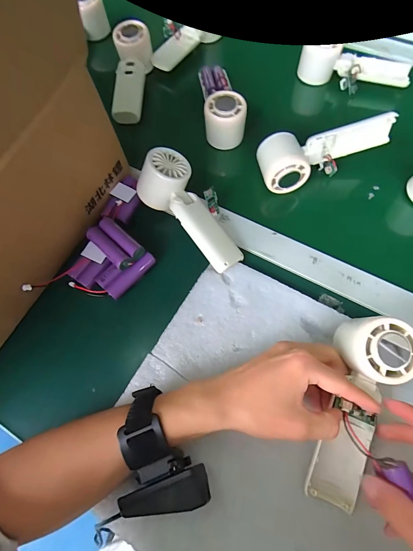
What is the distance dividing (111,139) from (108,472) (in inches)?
13.35

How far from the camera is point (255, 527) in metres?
0.257

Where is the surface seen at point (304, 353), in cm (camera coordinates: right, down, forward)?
(8.1, 6.4, 25.0)

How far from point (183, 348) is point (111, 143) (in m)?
0.251

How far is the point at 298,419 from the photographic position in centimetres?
23.5

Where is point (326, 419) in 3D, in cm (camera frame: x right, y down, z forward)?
(9.5, 11.4, 24.1)

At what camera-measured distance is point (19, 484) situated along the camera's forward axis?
23.2 cm

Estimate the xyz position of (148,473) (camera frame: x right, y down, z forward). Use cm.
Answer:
(-4.7, 16.1, 24.6)

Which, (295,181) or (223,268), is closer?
(223,268)

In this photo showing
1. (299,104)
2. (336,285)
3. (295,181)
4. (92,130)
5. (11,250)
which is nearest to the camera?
(11,250)

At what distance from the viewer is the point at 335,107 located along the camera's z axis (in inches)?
19.73

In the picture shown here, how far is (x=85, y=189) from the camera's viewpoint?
342mm

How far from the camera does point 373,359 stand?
0.256 m

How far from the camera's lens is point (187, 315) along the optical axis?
33.3 cm

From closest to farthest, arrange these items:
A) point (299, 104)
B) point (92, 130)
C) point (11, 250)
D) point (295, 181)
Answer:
1. point (11, 250)
2. point (92, 130)
3. point (295, 181)
4. point (299, 104)

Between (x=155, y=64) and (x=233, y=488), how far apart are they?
0.596m

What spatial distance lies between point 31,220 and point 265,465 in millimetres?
315

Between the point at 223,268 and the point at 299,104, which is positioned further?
the point at 299,104

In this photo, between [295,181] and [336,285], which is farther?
[295,181]

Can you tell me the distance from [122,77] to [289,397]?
19.88 inches

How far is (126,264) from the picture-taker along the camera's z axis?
0.336 meters

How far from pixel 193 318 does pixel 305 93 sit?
0.438 metres

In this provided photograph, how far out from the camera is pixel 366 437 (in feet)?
0.881
